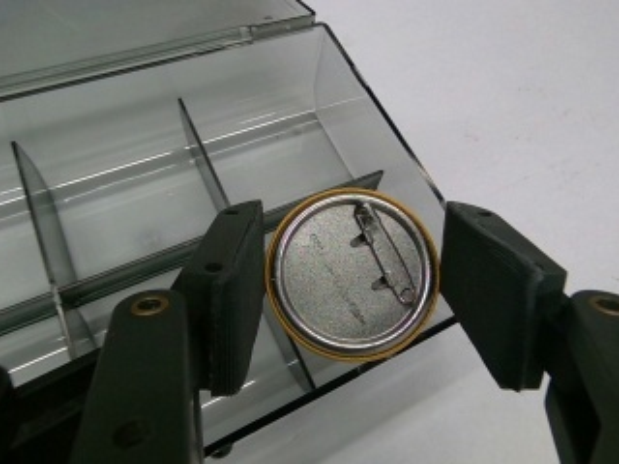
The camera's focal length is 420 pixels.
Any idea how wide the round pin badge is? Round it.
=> 4 cm
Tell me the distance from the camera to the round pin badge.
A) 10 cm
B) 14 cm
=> A
